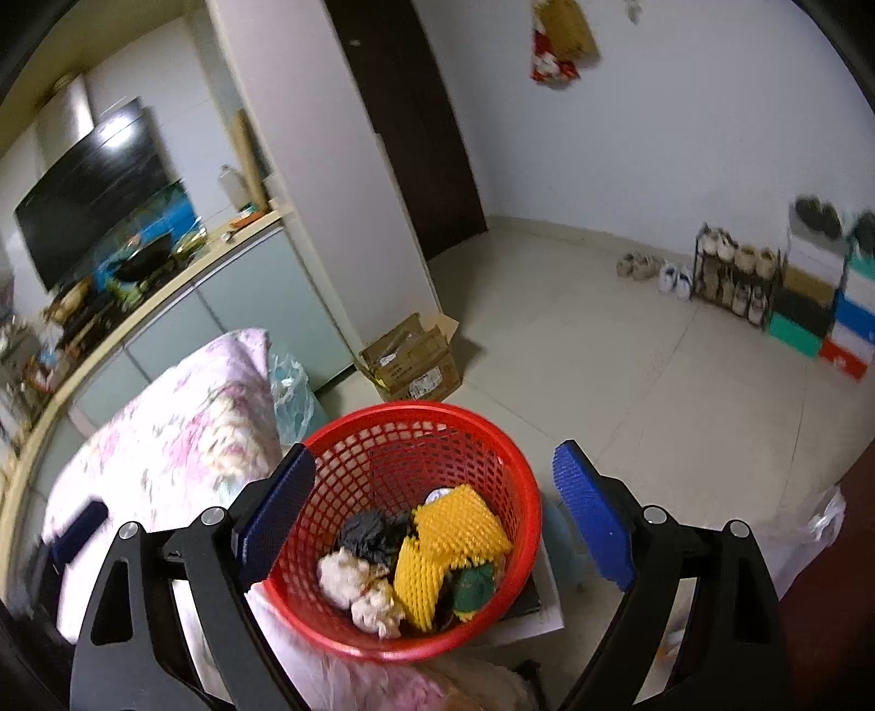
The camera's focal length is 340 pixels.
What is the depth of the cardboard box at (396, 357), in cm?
114.3
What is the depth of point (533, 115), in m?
1.42
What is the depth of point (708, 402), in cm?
80.8
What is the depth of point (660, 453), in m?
0.77
